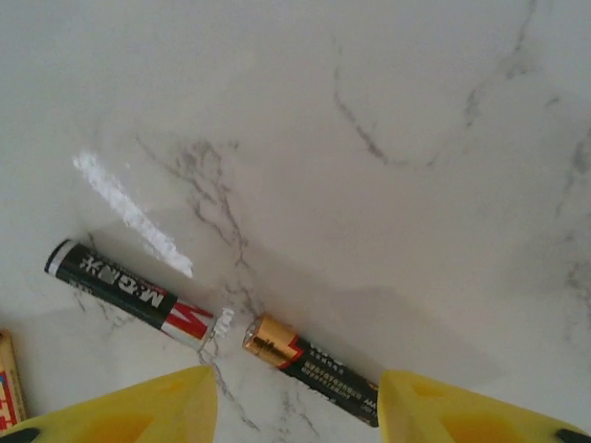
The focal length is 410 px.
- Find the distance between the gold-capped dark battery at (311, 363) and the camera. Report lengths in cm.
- roughly 10 centimeters
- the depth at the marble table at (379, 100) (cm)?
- roughly 9 centimeters
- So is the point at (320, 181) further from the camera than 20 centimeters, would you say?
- no
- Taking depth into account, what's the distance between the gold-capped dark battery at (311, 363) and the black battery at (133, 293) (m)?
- roughly 0.05 meters
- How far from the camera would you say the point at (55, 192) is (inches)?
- roughly 4 inches
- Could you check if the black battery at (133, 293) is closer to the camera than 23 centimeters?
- yes
